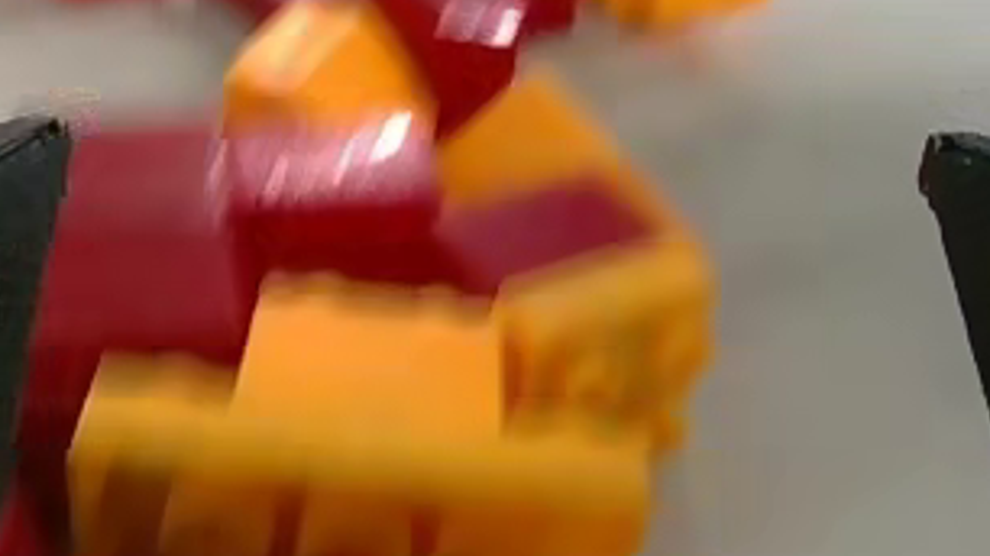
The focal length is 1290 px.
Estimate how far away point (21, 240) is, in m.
0.093
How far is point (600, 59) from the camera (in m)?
0.312
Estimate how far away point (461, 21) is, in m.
0.244
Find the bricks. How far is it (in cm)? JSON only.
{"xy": [347, 379], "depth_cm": 15.2}
